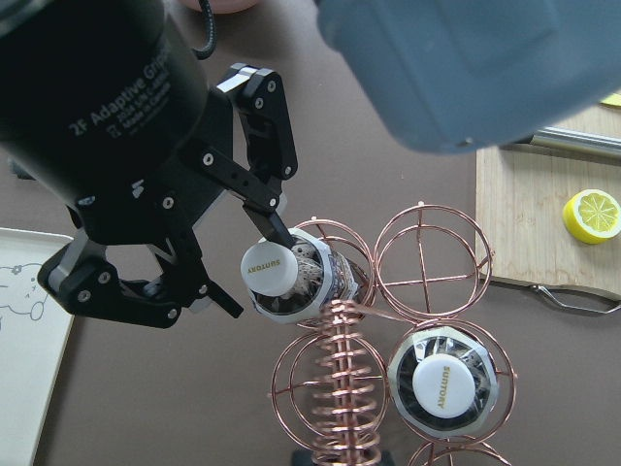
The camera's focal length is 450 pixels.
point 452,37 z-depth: 15.3 cm
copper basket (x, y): 429,260
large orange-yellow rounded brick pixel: not visible
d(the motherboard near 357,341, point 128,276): motherboard not visible
